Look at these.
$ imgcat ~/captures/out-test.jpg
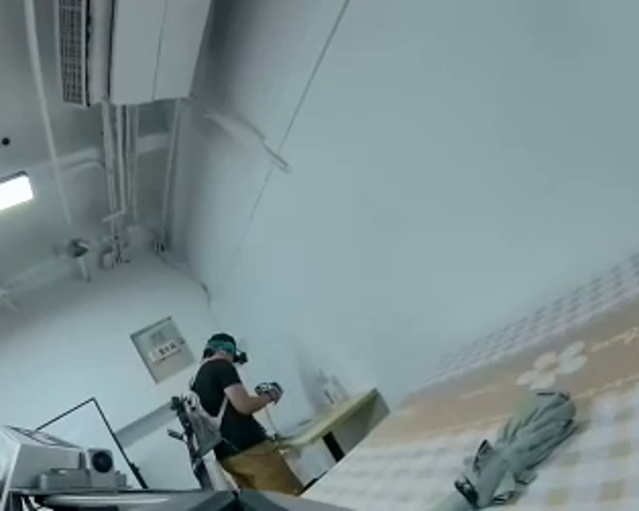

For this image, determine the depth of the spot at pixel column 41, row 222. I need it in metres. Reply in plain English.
Close to 2.07 m.

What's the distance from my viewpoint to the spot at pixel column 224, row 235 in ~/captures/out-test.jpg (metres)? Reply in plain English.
The spot at pixel column 224, row 235 in ~/captures/out-test.jpg sits about 2.48 m away.

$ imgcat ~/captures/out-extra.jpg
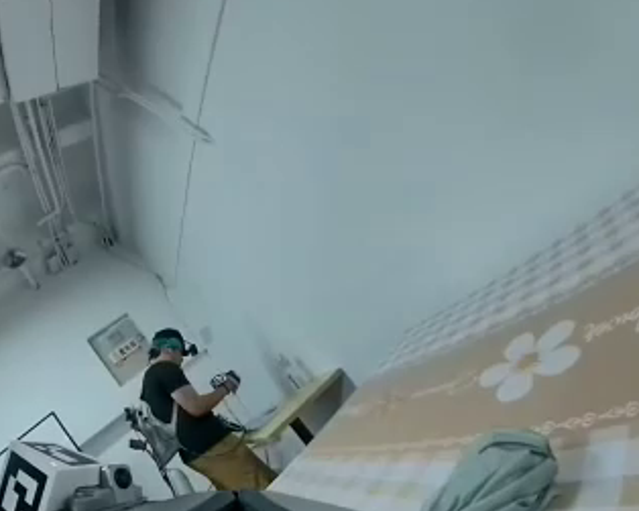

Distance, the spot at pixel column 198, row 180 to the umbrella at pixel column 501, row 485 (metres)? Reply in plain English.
Just about 1.84 m.

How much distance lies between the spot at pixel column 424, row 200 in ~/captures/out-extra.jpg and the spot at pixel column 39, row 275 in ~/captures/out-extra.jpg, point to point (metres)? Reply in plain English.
The distance is about 3.22 m.

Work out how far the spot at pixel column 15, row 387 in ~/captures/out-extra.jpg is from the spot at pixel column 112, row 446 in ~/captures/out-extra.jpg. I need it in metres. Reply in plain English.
1.04 m

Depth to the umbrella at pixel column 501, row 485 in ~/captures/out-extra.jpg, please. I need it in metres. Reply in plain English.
I'd say 0.21 m.

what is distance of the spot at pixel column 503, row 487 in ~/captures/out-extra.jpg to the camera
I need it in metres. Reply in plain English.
Estimated at 0.21 m.

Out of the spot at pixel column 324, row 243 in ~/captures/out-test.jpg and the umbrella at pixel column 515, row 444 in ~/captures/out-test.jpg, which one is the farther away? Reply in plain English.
I think the spot at pixel column 324, row 243 in ~/captures/out-test.jpg.

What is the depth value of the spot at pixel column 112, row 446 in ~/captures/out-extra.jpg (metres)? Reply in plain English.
Roughly 1.78 m.

